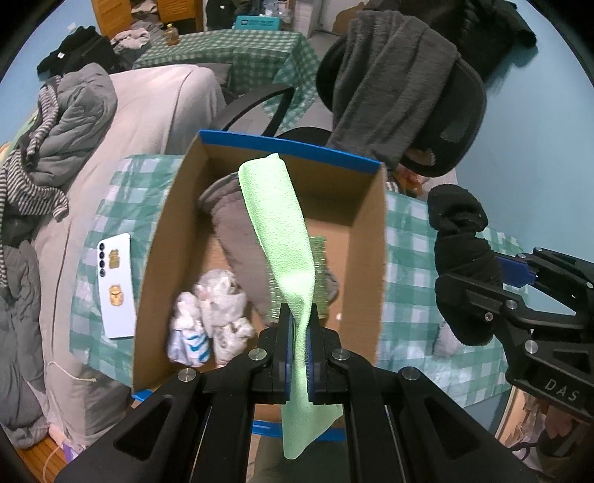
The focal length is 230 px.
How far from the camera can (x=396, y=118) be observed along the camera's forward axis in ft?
1.567

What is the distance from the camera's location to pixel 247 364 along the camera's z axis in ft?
0.240

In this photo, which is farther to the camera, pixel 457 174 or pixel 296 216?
pixel 457 174

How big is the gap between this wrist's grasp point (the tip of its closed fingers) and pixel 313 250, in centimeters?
15.2

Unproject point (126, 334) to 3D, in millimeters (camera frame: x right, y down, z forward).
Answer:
(-252, 125, 251)

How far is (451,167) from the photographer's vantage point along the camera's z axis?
1.483ft

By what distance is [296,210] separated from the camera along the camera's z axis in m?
0.110

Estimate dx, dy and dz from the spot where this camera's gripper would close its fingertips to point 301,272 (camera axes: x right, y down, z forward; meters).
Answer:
(0.003, -0.025, -0.025)

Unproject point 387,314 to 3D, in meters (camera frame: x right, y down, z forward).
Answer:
(0.137, 0.096, 0.310)

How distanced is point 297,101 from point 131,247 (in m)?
1.410

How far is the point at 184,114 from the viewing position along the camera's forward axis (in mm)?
735

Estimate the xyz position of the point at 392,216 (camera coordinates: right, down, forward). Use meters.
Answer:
(0.161, -0.057, 0.352)

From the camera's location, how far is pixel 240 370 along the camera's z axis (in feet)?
0.229

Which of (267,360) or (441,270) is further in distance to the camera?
(441,270)

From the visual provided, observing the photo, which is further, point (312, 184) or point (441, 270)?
point (312, 184)

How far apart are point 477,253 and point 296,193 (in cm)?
27.5

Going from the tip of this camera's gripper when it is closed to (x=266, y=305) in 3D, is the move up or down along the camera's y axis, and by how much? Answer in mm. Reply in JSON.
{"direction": "down", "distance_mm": 30}

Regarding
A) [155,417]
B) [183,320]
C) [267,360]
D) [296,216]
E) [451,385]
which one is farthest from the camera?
[451,385]

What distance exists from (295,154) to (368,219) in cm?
11.7

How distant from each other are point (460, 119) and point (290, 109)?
1166 mm

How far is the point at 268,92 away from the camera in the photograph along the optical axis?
492 mm

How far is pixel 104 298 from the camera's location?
258 mm

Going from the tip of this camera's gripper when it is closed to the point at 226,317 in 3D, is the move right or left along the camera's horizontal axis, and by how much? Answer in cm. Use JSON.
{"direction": "left", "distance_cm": 8.0}

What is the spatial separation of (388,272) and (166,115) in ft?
2.993

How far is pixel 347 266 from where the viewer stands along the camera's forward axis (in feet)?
1.042

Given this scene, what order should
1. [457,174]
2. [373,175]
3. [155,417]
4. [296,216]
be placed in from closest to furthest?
[155,417], [296,216], [373,175], [457,174]

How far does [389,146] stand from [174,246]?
58.0 centimetres
